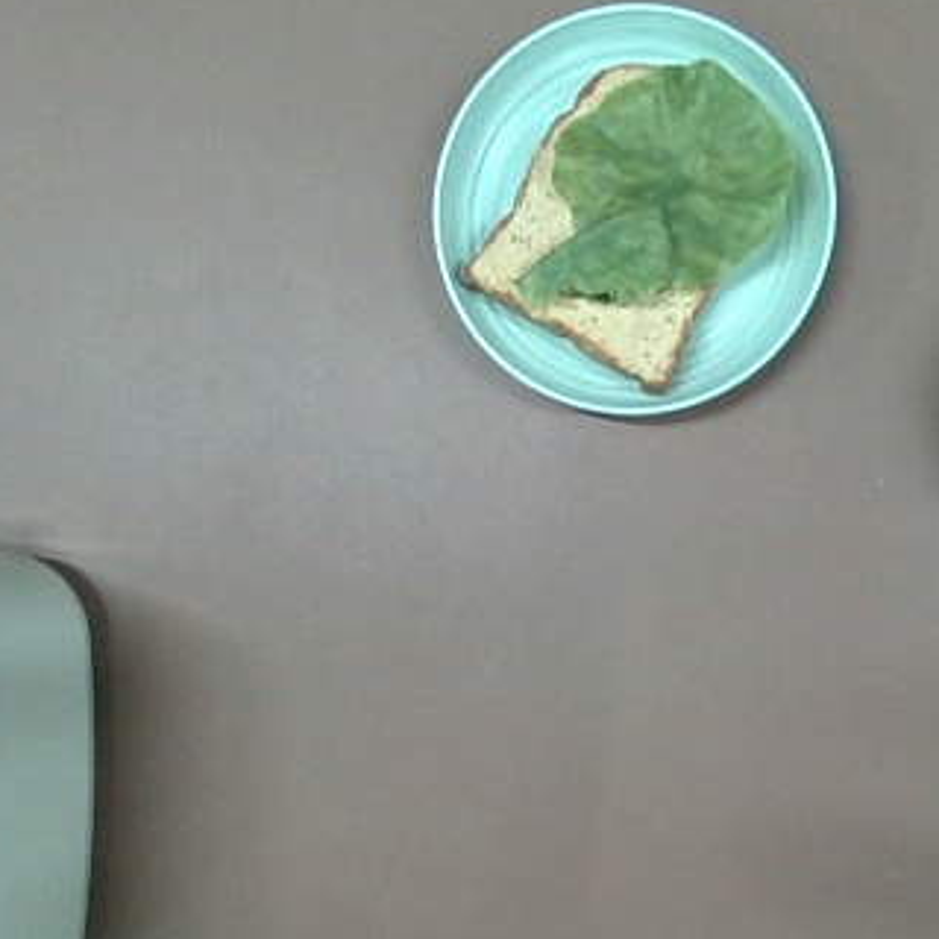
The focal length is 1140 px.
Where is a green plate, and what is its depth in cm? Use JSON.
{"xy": [758, 309], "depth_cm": 56.9}
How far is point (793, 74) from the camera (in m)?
0.569
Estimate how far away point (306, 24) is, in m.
0.581
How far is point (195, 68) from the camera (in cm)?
58.6
